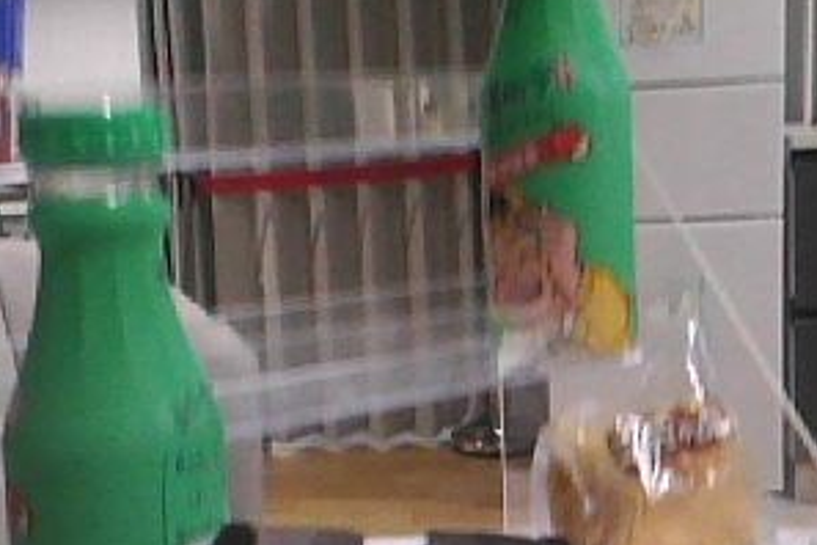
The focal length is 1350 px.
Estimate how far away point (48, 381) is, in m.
0.382
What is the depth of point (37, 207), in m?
0.381
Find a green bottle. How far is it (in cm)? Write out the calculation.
Pixel: (114, 439)
Endpoints: (7, 419), (215, 406)
Size in pixels = √((215 - 7)² + (419 - 406)²) = 208 px
Actual size ≈ 5.9 cm
Distance from the camera = focal length · actual size / size in pixels = 1350 · 5.9 / 208 = 38.3 cm
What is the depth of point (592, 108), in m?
0.543
